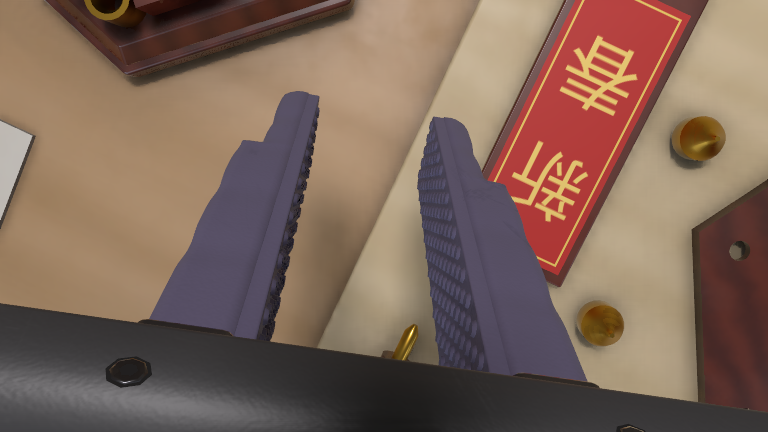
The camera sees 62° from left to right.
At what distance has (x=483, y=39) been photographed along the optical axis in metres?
0.288

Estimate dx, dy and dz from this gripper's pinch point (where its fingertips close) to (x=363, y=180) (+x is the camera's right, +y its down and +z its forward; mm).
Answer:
(-5, 7, 102)

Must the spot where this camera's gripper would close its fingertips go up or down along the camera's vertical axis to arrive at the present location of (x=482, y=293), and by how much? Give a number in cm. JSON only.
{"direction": "down", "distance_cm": 3.8}

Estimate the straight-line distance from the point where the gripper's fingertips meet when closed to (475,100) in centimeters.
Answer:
10.0

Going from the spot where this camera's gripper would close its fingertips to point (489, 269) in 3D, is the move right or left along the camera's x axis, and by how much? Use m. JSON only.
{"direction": "right", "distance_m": 0.025}

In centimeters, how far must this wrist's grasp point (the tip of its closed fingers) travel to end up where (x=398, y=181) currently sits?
9.2

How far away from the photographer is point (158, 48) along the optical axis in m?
0.288

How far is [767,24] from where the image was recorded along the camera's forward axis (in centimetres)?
28.2

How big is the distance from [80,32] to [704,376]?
0.324 meters

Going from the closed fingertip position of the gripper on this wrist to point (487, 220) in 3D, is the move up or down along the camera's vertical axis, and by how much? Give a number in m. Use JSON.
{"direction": "down", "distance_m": 0.025}

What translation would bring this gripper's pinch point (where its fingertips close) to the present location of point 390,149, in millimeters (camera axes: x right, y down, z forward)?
(8, -7, 99)

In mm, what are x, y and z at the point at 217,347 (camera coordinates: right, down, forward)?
(-20, 16, 76)

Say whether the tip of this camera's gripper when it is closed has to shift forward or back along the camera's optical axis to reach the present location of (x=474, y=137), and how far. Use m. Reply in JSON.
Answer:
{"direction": "forward", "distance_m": 0.087}

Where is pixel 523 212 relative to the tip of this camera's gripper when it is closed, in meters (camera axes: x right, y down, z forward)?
(0.067, 0.023, 0.085)

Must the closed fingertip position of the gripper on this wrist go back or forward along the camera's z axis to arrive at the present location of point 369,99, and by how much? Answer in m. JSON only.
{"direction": "forward", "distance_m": 0.097}

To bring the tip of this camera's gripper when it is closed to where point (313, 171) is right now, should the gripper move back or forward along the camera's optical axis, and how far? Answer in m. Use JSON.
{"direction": "forward", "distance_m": 0.102}

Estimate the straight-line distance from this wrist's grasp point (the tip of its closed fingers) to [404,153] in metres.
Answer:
0.100

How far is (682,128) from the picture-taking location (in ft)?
0.912

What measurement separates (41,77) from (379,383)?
0.976 ft

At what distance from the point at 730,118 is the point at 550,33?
0.090m
